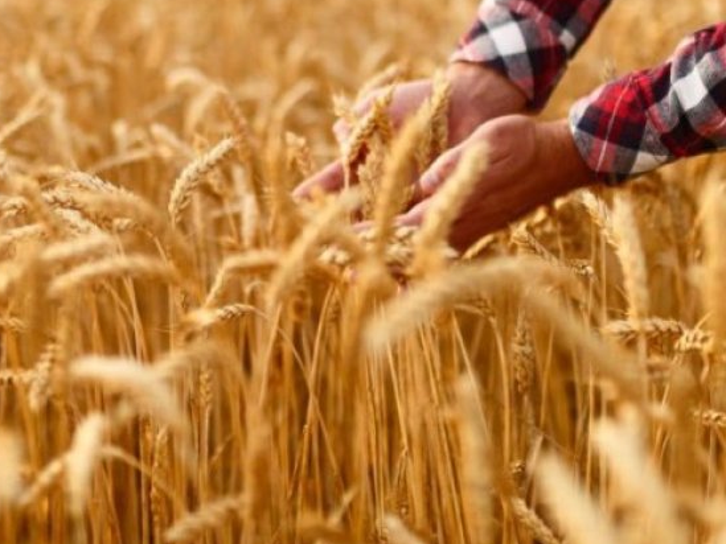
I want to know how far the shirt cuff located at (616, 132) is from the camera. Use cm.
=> 160 centimetres
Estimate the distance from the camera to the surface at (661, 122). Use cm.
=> 159 centimetres
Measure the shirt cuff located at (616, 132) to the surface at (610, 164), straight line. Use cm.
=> 3 centimetres
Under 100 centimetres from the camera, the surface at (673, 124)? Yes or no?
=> No
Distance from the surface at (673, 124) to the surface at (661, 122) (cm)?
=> 1 centimetre
